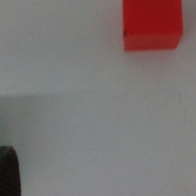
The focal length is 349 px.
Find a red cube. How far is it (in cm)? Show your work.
Location: (152, 12)
Edges: (123, 14), (182, 11)
Size in the image = sqrt((182 - 123)**2 + (14 - 11)**2) = 59 px
Real size ~ 4.9 cm
Distance = focal length * real size / size in the image = 349 * 4.9 / 59 = 29.0 cm
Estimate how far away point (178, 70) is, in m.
0.33
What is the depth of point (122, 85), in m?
0.33
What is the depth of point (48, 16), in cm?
34.8
